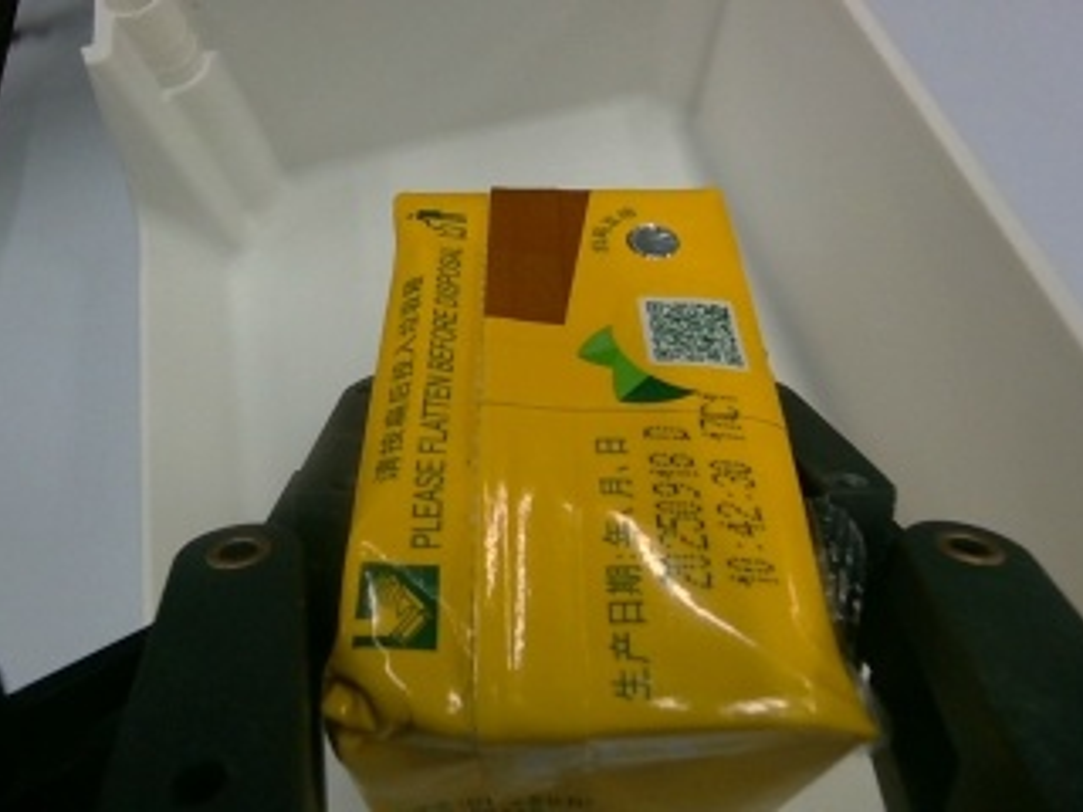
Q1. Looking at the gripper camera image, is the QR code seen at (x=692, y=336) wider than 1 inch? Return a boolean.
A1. false

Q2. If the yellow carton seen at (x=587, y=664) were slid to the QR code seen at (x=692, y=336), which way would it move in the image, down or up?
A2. up

